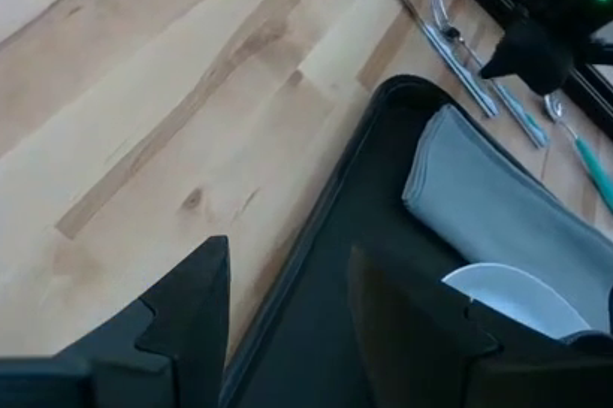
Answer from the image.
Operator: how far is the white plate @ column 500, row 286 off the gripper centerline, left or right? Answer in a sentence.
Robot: Compared with the fingertips, the white plate @ column 500, row 286 sits off to the side by 0.184 meters right.
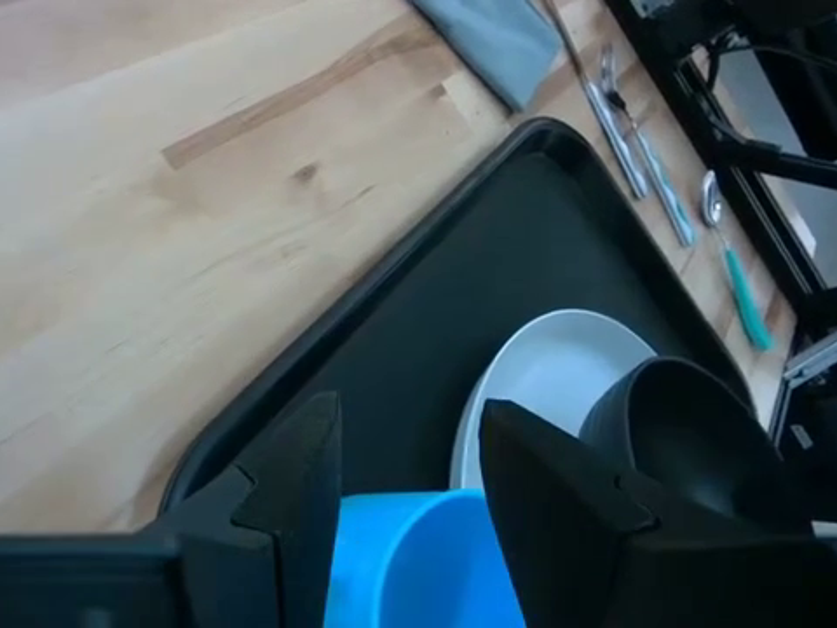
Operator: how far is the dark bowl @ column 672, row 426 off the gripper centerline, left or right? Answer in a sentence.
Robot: Compared with the fingertips, the dark bowl @ column 672, row 426 sits off to the side by 0.187 meters right.
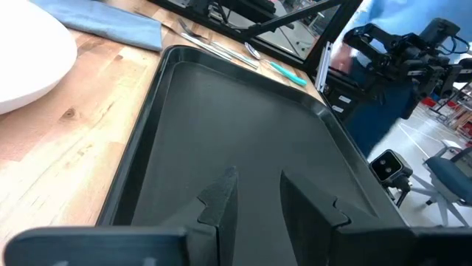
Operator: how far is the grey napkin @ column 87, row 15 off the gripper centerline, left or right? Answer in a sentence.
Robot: Compared with the fingertips, the grey napkin @ column 87, row 15 sits off to the side by 0.258 meters left.
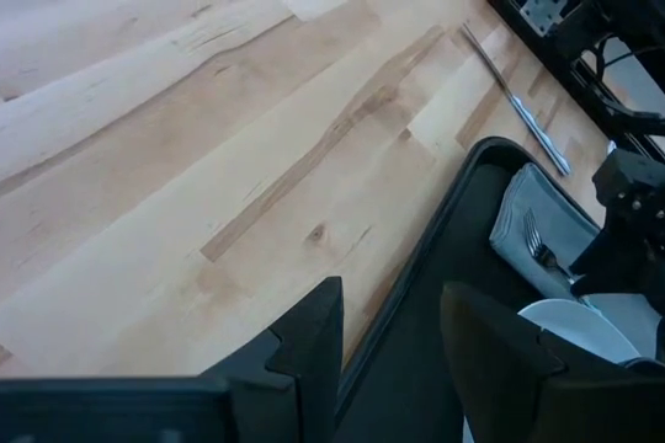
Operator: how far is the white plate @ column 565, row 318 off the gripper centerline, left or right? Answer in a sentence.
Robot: Compared with the fingertips, the white plate @ column 565, row 318 sits off to the side by 0.177 meters right.
